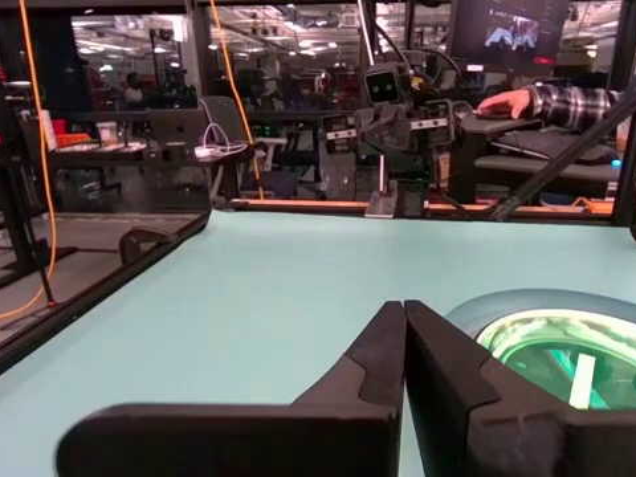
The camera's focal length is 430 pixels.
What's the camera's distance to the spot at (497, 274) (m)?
It's about 0.5 m away.

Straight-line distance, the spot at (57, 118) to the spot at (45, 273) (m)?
They're about 0.9 m apart.

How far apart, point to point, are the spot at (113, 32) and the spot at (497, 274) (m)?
3.7 m or so.

